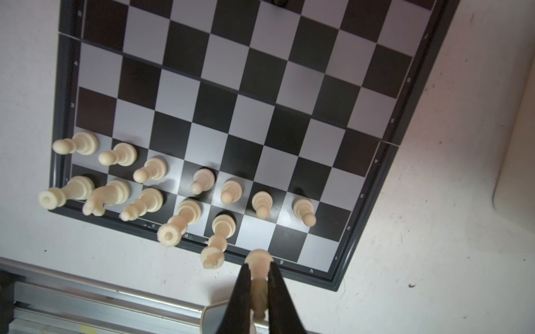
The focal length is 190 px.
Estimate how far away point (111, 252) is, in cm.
18.1
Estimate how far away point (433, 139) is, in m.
0.161
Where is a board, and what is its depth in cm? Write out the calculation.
Location: (264, 93)
Endpoints: (55, 126), (397, 145)
Span in pixels = sqrt((397 - 55)^2 + (145 - 126)^2) = 343 px
True span ≈ 25.3 cm
Depth = focal length * true span / span in pixels = 190 * 25.3 / 343 = 14.0 cm
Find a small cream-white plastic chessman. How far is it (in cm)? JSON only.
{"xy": [171, 231], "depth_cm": 11.0}
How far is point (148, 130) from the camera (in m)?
0.138
